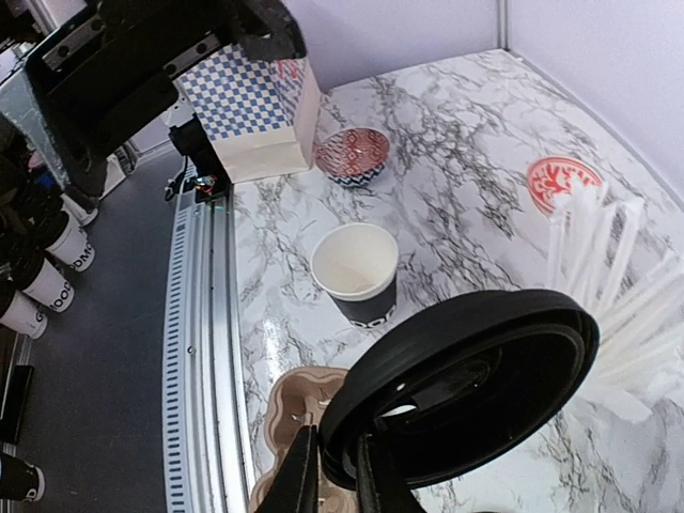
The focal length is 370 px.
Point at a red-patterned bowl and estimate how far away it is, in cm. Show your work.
Location: (353, 155)
Opposite edges: (315, 158), (386, 158)
Size in pixels = 386 - 315 = 71 px
Real size ≈ 11.5 cm
Depth = focal length · real size / size in pixels = 370 · 11.5 / 71 = 59.9 cm
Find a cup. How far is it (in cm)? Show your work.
Location: (355, 261)
Opposite edges: (313, 275), (395, 275)
Size in pixels = 395 - 313 = 82 px
Real size ≈ 8.0 cm
Depth = focal length · real size / size in pixels = 370 · 8.0 / 82 = 36.1 cm
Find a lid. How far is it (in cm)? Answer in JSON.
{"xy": [471, 374], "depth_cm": 12.1}
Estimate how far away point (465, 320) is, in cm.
8.3
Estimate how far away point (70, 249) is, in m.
0.595
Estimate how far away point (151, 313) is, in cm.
53.0
